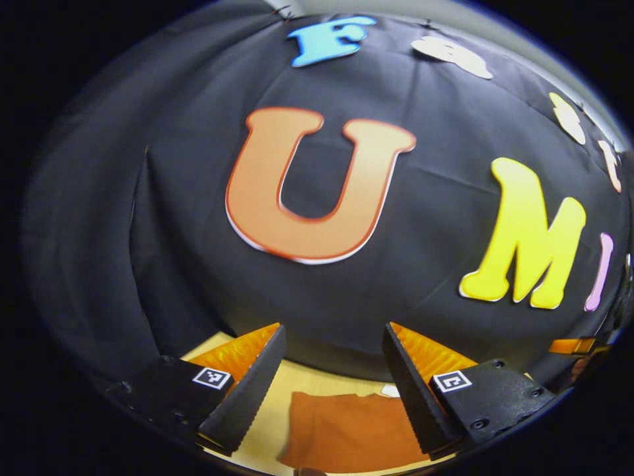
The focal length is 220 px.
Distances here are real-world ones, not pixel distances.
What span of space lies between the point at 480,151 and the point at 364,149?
232mm

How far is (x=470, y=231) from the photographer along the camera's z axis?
29.3cm

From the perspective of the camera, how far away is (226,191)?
0.365 metres

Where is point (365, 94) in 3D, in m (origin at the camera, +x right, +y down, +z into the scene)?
(0.084, -0.324, 0.321)

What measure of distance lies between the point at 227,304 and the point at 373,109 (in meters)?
0.533

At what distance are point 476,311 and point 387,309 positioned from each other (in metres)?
0.180

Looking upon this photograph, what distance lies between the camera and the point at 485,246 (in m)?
0.285

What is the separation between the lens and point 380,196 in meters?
0.324

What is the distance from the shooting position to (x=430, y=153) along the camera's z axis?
0.305 metres

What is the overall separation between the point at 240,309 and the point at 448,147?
0.546 m

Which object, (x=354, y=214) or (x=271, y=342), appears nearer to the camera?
(x=271, y=342)

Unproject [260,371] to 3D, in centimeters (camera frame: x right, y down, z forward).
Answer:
(-3.0, 7.2, 8.1)

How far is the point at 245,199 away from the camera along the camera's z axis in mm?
362

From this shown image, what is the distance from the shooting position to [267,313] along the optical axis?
1.242 ft

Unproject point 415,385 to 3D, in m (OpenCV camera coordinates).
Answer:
(0.037, 0.067, 0.058)

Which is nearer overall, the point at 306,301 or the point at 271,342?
the point at 271,342

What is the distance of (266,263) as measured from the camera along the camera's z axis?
361 millimetres

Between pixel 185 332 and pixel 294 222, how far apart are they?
1.604ft

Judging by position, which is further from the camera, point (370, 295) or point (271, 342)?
point (370, 295)

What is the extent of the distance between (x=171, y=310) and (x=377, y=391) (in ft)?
1.916

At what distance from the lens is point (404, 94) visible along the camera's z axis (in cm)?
30.5
